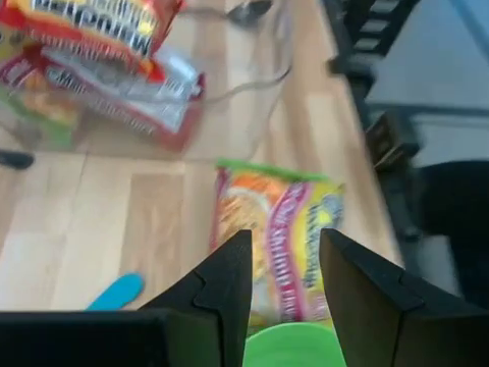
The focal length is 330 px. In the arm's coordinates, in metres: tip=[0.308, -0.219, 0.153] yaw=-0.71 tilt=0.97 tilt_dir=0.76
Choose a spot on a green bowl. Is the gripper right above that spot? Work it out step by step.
Green bowl: pixel (295, 345)
Where the gripper would land: (245, 339)
Gap right in the picture ≈ 0.029 m
Gap up in the picture ≈ -0.009 m
Picture right, in the arm's axes = (cos(yaw), sin(yaw)) = (cos(-0.71), sin(-0.71)) = (0.758, -0.652)
Picture up, in the arm's axes = (-sin(yaw), cos(yaw)) = (0.652, 0.758)
Move = gap right × picture right + gap up × picture up = 0.029 × (0.758, -0.652) + (-0.009) × (0.652, 0.758) = (0.016, -0.026) m
Target = tip + move = (0.308, -0.219) + (0.016, -0.026) = (0.324, -0.245) m
Distance to move = √(0.016² + (-0.026)²) = 0.031 m
Lined up (within 0.02 m)? 0.031 ≥ 0.02, so no
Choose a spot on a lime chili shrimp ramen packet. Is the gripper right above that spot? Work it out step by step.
Lime chili shrimp ramen packet: pixel (275, 202)
Where the gripper would land: (245, 339)
Gap right in the picture ≈ 0.017 m
Gap up in the picture ≈ 0.091 m
Picture right, in the arm's axes = (cos(yaw), sin(yaw)) = (cos(-0.71), sin(-0.71)) = (0.758, -0.652)
Picture up, in the arm's axes = (-sin(yaw), cos(yaw)) = (0.652, 0.758)
Move = gap right × picture right + gap up × picture up = 0.017 × (0.758, -0.652) + 0.091 × (0.652, 0.758) = (0.072, 0.058) m
Target = tip + move = (0.308, -0.219) + (0.072, 0.058) = (0.380, -0.161) m
Distance to move = √(0.072² + 0.058²) = 0.092 m
Lined up (within 0.02 m)? 0.092 ≥ 0.02, so no
